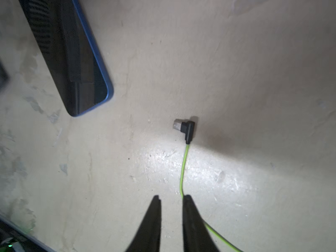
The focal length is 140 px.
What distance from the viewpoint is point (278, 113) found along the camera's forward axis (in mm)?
109

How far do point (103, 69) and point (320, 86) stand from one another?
7.49 inches

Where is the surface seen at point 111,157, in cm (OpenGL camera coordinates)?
(-7.0, -3.7, -17.9)

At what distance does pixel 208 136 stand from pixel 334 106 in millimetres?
90

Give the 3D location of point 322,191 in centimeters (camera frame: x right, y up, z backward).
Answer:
(12.2, -4.9, -10.8)

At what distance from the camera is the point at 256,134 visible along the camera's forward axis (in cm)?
11.7

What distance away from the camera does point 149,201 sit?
17.1 cm

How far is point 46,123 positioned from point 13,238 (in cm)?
27.8

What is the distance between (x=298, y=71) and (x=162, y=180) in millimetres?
150

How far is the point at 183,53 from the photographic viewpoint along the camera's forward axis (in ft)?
0.413

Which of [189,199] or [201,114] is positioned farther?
[201,114]

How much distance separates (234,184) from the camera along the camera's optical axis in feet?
0.430

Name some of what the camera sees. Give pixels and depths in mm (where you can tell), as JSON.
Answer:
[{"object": "earphone cord", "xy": [183, 170]}, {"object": "phone", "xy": [77, 65], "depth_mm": 163}, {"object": "plug", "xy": [184, 128], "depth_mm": 134}]

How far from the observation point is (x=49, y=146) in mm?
218

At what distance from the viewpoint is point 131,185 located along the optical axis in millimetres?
176

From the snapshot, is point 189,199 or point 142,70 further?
point 142,70

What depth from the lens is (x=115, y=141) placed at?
17.2cm

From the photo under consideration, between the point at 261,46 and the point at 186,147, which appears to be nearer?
the point at 261,46
